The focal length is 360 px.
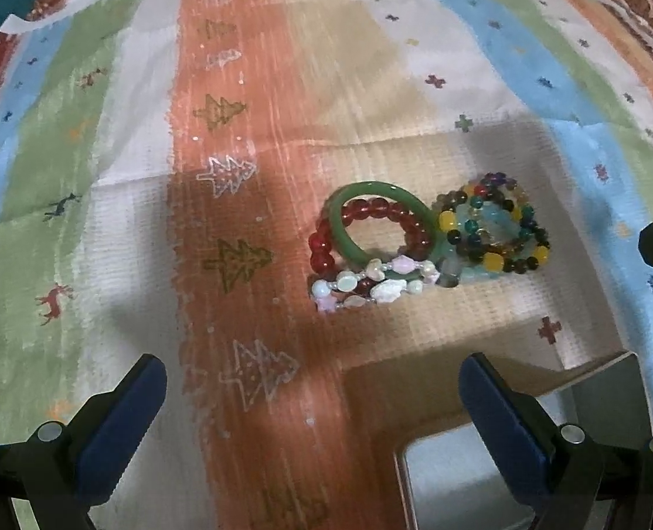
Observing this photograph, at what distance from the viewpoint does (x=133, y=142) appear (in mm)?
243

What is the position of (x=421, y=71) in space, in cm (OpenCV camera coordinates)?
(8.8, -17.6, 28.7)

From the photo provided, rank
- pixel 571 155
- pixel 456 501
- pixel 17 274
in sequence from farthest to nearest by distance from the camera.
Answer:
pixel 571 155 → pixel 17 274 → pixel 456 501

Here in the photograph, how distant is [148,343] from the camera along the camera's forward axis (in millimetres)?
188

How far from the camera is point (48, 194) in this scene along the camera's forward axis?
226 millimetres

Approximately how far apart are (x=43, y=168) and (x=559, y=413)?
1.443ft

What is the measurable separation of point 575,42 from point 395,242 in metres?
0.464

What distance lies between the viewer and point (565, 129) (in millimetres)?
269

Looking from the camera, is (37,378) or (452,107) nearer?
(37,378)

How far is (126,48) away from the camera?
29.3cm

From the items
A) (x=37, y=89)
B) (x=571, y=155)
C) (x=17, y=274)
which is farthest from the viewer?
(x=37, y=89)

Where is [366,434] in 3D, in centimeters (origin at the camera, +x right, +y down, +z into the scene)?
(2.2, 9.2, 18.0)

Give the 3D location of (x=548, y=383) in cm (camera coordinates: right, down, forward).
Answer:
(14.6, 7.8, 19.5)

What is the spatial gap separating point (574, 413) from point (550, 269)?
102mm

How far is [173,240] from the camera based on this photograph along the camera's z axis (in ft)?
0.702

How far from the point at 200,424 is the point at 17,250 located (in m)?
0.205

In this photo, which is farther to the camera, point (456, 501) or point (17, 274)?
point (17, 274)

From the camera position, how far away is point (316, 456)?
6.70 inches

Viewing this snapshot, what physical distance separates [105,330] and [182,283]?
0.197ft

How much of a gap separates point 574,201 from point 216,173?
27.9 centimetres

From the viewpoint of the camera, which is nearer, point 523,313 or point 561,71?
point 523,313

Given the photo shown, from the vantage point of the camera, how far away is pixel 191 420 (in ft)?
0.564

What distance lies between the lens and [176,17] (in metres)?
0.311
